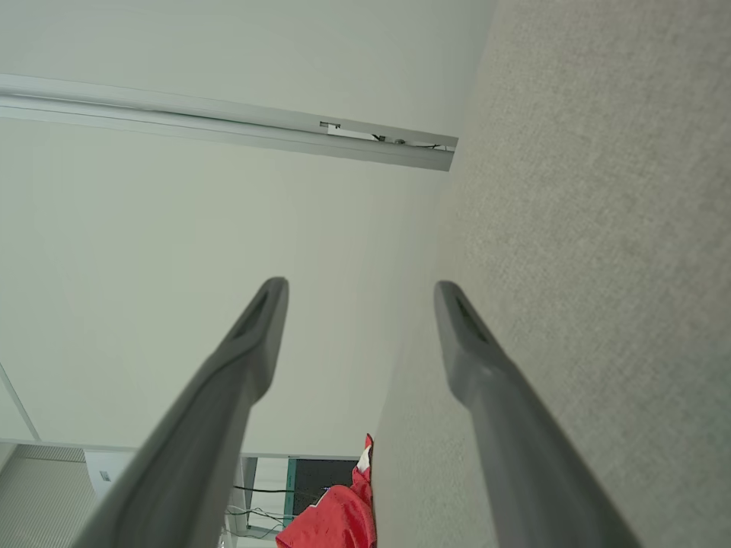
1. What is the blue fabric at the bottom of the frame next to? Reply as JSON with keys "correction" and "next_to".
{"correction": "the fabric is red, not blue", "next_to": "the speckled grey surface"}
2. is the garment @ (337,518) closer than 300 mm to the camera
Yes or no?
No
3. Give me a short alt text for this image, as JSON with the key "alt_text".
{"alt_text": "Tilted wrist-camera view of two gripper fingers in front of pale panels and a plain textured surface"}
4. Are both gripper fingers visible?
Yes, both are.
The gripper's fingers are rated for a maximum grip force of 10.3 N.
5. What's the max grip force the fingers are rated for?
The fingers are rated for a maximum grip force of 10.3 N.
